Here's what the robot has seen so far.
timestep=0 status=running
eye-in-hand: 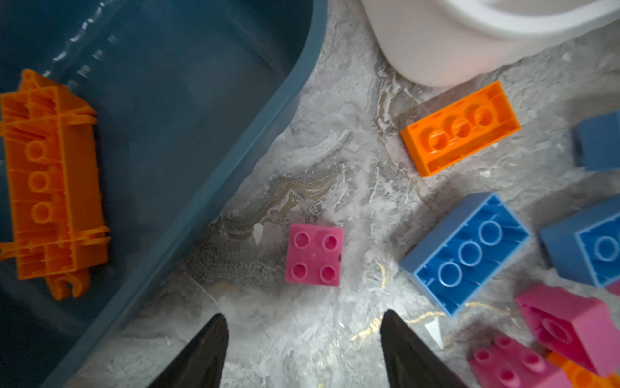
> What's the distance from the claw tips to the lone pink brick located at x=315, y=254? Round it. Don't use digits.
Four centimetres
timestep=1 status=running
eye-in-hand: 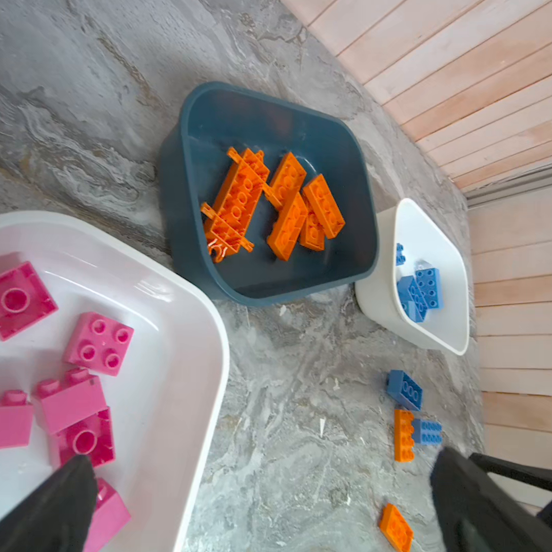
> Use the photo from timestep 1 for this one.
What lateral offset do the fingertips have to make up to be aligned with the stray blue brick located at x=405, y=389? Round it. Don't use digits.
Twenty centimetres to the right
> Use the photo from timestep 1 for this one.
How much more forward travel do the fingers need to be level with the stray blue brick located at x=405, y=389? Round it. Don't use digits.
Thirty centimetres
